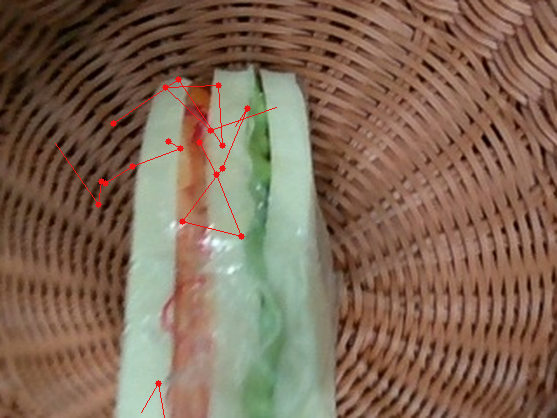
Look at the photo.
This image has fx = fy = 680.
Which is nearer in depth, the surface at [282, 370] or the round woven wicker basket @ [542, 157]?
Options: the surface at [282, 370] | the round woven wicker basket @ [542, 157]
the surface at [282, 370]
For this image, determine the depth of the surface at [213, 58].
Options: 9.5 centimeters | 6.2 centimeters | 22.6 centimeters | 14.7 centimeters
22.6 centimeters
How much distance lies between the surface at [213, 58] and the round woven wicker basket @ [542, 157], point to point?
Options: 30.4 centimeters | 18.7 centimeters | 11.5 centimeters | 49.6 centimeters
11.5 centimeters
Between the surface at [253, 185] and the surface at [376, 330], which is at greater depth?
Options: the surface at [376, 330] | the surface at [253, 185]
the surface at [376, 330]
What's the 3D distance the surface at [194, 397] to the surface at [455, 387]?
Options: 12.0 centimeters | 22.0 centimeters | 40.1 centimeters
12.0 centimeters
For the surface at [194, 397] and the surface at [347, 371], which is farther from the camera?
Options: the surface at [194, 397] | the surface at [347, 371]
the surface at [347, 371]
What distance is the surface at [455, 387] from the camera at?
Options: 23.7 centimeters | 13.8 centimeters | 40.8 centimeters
23.7 centimeters
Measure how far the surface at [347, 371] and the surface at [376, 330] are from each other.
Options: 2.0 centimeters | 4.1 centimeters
2.0 centimeters
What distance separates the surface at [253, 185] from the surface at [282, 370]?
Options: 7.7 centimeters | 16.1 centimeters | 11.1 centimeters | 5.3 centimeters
5.3 centimeters
